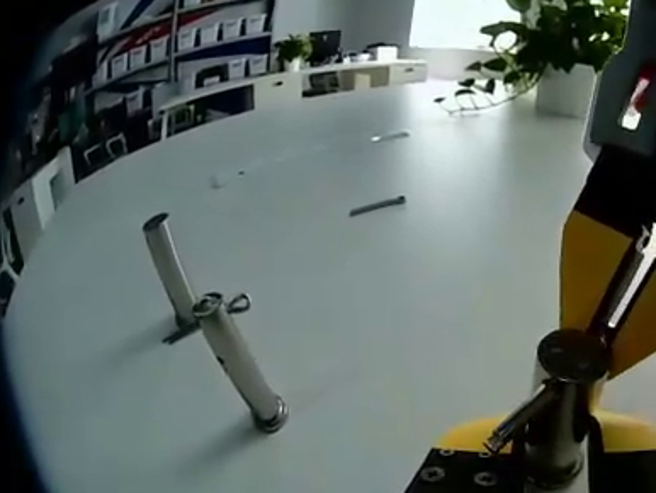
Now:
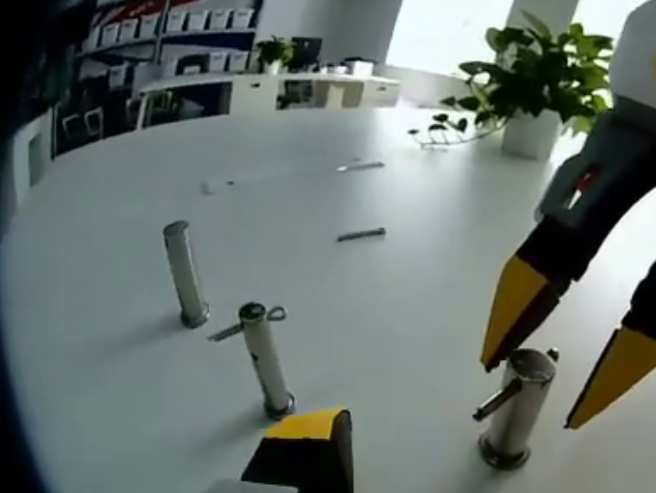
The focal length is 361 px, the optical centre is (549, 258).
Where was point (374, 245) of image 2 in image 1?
[394, 217]
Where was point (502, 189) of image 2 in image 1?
[540, 149]
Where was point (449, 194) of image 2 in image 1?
[481, 157]
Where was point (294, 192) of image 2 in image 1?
[309, 173]
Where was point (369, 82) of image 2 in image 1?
[395, 65]
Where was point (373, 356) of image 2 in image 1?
[386, 347]
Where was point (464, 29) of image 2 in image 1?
[486, 3]
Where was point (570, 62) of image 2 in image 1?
[597, 13]
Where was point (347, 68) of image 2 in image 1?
[370, 55]
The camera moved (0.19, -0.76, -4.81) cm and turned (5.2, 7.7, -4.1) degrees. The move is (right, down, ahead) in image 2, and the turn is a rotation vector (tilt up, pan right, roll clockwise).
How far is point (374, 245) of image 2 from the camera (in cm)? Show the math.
Match in image 1: (394, 217)
Lens distortion: too large to triangulate
Estimated depth ≈ 30.4 cm
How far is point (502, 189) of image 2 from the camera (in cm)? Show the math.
Match in image 1: (540, 149)
Lens distortion: small
Without the rotation = (540, 149) rotated by (-5.2, -7.7, 4.1) degrees = (498, 181)
Disparity in y = 181 − 189 = -8 px, too small to triangulate
Estimated depth ≈ 55.7 cm
